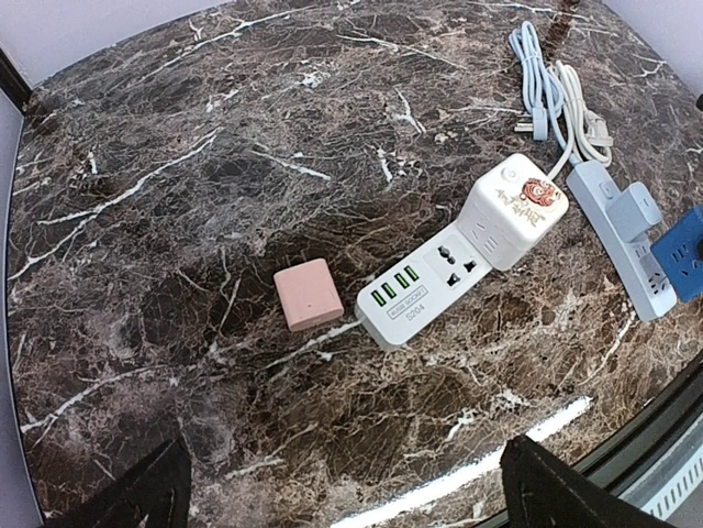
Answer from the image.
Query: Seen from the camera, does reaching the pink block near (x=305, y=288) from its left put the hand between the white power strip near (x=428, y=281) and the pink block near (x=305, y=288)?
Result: no
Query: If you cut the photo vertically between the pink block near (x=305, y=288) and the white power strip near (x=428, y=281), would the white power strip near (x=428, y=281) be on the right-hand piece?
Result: yes
